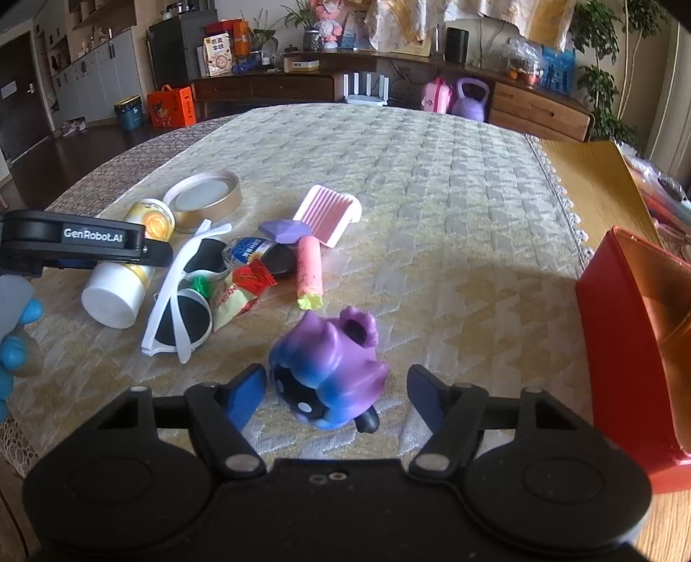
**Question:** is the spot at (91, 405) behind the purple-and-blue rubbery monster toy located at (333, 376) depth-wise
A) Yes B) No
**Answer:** A

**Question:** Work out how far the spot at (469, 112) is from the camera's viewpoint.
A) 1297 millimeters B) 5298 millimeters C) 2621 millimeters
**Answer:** A

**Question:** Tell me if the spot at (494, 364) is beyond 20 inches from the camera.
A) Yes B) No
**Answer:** B

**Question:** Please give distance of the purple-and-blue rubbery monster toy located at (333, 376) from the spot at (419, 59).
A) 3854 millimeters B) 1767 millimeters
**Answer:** B

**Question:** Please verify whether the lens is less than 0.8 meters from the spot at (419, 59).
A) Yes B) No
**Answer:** B

